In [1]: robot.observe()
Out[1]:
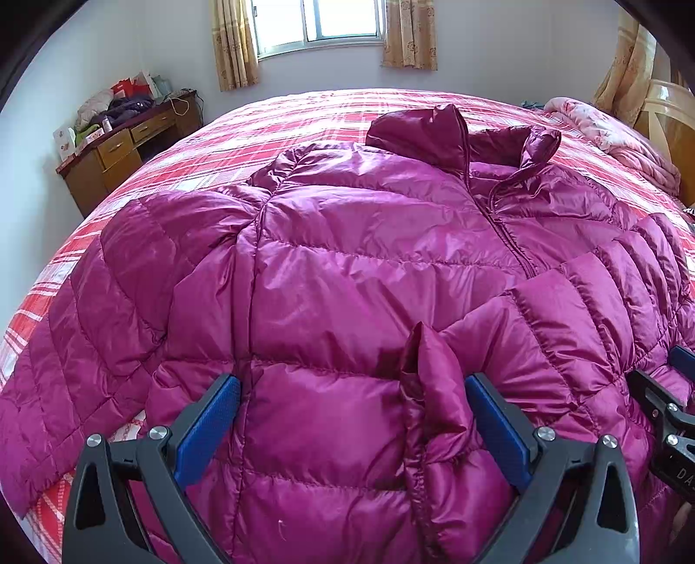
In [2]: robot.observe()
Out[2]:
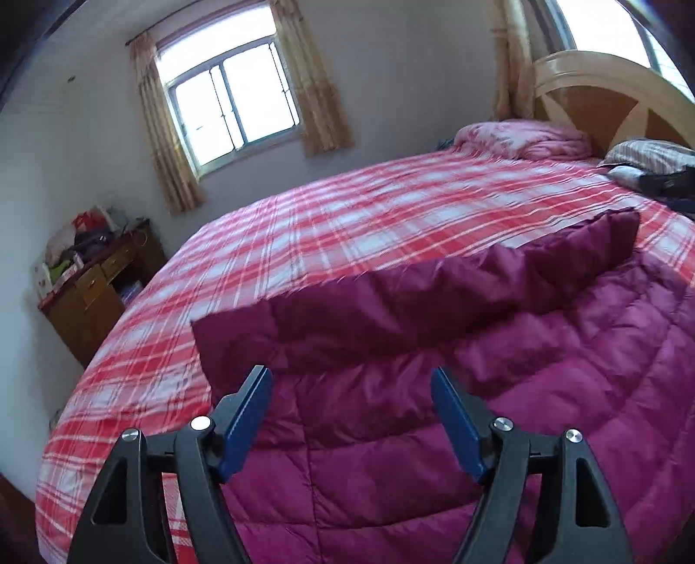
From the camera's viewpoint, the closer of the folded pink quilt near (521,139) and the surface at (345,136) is the folded pink quilt near (521,139).
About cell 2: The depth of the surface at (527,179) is 56.5 centimeters.
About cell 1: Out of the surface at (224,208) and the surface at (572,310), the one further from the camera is the surface at (224,208).
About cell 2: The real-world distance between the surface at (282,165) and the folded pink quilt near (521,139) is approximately 171.8 centimeters.
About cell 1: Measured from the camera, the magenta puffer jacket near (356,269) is 12.4 centimeters away.
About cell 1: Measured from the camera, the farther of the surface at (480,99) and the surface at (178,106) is the surface at (178,106).
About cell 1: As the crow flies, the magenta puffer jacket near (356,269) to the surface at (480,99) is 116.5 centimeters.
